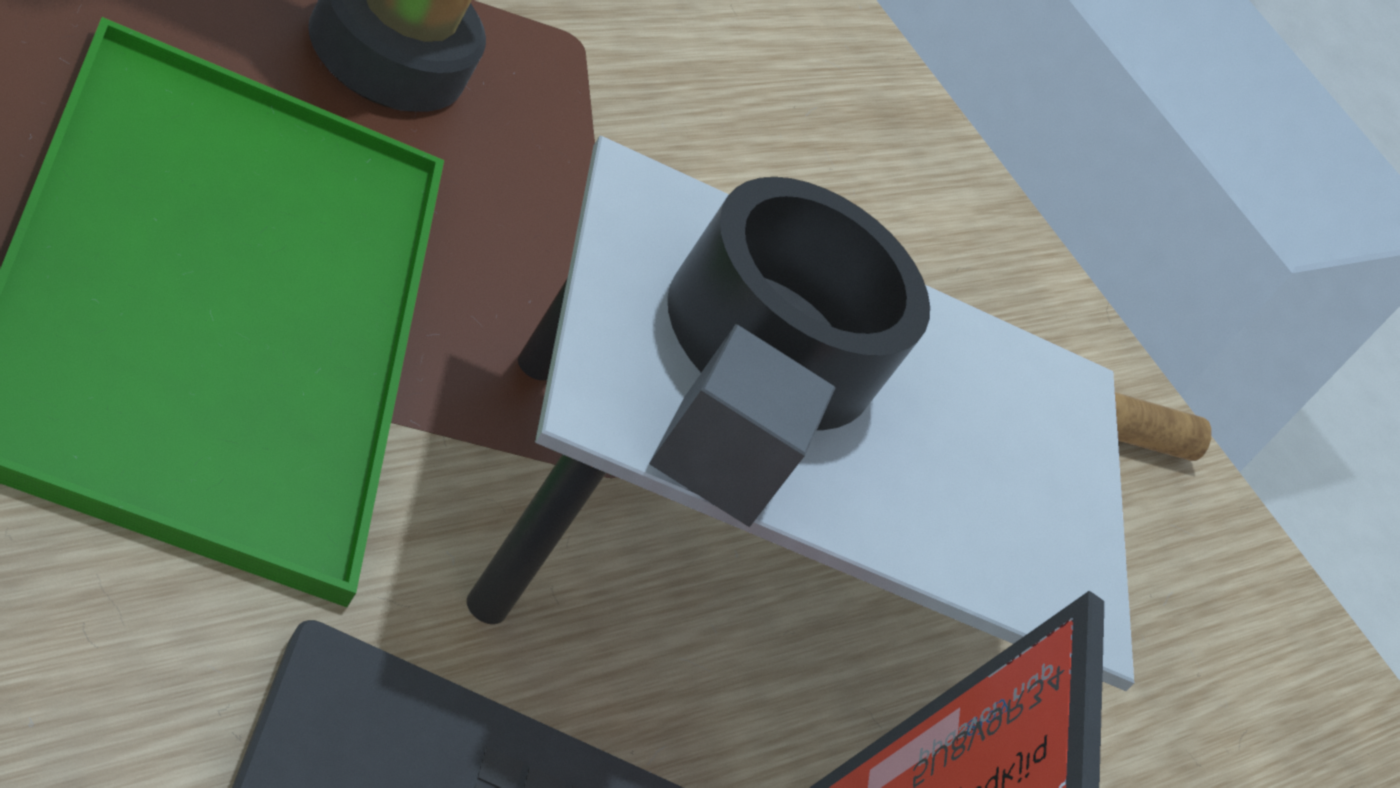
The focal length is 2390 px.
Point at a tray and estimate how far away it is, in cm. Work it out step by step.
Pixel: (212, 314)
Edges: (14, 237), (400, 375)
Span in the image = √((400 − 14)² + (375 − 237)²) = 410 px
True span ≈ 17.4 cm
Depth = focal length × true span / span in the image = 2390 × 17.4 / 410 = 101.4 cm
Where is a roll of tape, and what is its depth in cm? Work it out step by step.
Pixel: (816, 268)
Edges: (700, 236), (896, 367)
Span in the image = √((896 − 700)² + (367 − 236)²) = 236 px
True span ≈ 9.6 cm
Depth = focal length × true span / span in the image = 2390 × 9.6 / 236 = 97.2 cm
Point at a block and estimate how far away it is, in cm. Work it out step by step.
Pixel: (743, 426)
Edges: (700, 496), (788, 357)
Span in the image = √((788 − 700)² + (496 − 357)²) = 165 px
True span ≈ 6.4 cm
Depth = focal length × true span / span in the image = 2390 × 6.4 / 165 = 92.7 cm
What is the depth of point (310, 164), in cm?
113.3
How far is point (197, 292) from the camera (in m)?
1.043
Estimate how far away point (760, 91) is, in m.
1.362
